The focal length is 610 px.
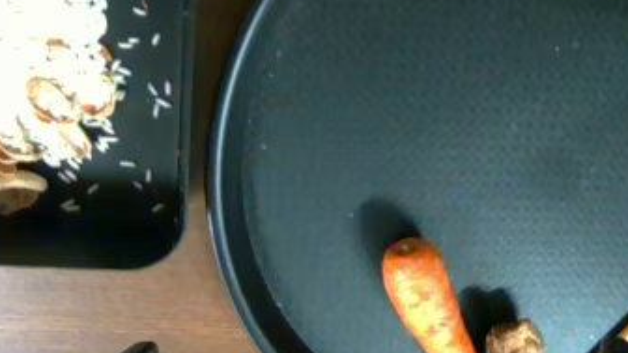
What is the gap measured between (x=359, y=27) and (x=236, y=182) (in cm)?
9.4

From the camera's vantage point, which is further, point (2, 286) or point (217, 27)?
point (2, 286)

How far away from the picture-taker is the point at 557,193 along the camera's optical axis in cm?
31.7

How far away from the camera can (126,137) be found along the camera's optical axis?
0.965 ft

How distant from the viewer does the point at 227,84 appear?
273 mm

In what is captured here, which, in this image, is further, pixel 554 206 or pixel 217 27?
pixel 554 206

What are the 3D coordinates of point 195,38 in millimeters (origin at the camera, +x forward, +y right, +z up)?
(283, -53, 63)

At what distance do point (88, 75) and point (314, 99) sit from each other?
10.1 cm

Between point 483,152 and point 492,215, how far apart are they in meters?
0.037

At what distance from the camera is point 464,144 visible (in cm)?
30.5

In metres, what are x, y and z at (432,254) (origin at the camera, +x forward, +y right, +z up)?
(0.300, 0.059, -0.039)

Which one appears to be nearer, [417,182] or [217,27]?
[217,27]

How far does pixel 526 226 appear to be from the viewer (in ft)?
1.058

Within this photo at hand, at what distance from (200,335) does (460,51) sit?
20.0 cm

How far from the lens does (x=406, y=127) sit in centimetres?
30.0

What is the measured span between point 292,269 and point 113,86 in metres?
0.125

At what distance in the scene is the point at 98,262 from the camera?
0.279m

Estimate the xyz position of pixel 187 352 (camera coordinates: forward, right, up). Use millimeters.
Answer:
(337, -66, -94)

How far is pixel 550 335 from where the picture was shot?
1.137 ft

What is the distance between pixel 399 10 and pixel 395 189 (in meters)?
0.090

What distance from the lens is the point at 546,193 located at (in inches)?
12.48
